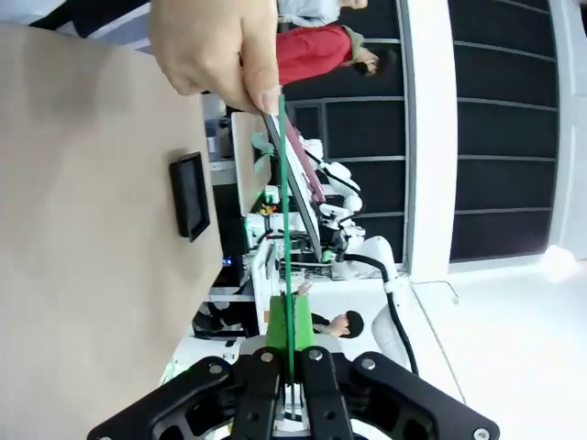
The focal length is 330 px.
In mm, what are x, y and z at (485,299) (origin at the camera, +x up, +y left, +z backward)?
(-1070, -2772, -4151)

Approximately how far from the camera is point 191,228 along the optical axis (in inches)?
29.46

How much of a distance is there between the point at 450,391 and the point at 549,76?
4921 millimetres

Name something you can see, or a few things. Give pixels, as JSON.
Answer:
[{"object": "clipboard", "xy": [298, 183]}, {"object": "PCB", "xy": [285, 229]}]

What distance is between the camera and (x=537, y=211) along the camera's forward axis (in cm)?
463.4

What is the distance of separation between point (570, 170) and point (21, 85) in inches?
240.90

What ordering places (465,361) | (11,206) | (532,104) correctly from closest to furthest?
(11,206) < (465,361) < (532,104)

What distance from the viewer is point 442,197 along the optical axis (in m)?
4.452

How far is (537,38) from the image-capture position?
3604mm

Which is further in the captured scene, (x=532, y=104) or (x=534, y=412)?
(x=532, y=104)

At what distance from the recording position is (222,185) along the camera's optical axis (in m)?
2.136

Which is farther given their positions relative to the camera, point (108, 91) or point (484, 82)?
point (484, 82)

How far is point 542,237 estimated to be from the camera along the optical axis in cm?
479.8

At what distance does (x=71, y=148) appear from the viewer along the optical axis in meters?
0.354

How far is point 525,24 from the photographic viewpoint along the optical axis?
11.636ft

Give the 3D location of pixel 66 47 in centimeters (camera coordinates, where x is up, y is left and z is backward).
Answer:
(23.2, 29.5, -31.6)

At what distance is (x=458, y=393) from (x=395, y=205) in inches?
112.61

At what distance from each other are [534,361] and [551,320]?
37.09 inches
